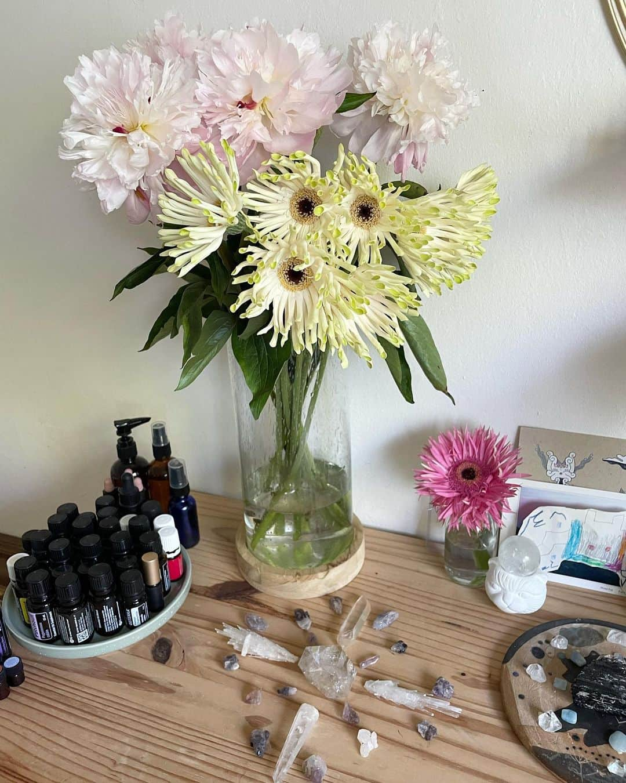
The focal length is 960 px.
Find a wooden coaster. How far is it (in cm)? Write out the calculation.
Pixel: (304, 576)
Edge pixels: (241, 573), (361, 565)
Span in pixels = sqrt((361 - 241)**2 + (573 - 565)**2) = 120 px
Actual span ~ 13.9 cm
Depth = focal length * actual span / span in pixels = 960 * 13.9 / 120 = 111.2 cm
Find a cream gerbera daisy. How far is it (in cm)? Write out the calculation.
Pixel: (200, 207)
Edge pixels: (178, 274), (222, 141)
Span in pixels = sqrt((222 - 178)**2 + (274 - 141)**2) = 140 px
Actual span ~ 12.3 cm
Depth = focal length * actual span / span in pixels = 960 * 12.3 / 140 = 84.3 cm
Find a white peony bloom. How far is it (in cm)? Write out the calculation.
Pixel: (126, 125)
Edge pixels: (110, 211), (137, 51)
Span in pixels = sqrt((137 - 110)**2 + (211 - 51)**2) = 162 px
Actual span ~ 14.2 cm
Depth = focal length * actual span / span in pixels = 960 * 14.2 / 162 = 84.1 cm
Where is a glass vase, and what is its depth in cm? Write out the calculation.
Pixel: (295, 463)
Edge pixels: (295, 354), (297, 568)
Span in pixels = sqrt((297 - 295)**2 + (568 - 354)**2) = 214 px
Actual span ~ 24.3 cm
Depth = focal length * actual span / span in pixels = 960 * 24.3 / 214 = 109.0 cm
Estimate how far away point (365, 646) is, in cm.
103.1
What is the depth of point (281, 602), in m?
1.101
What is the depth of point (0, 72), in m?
1.162
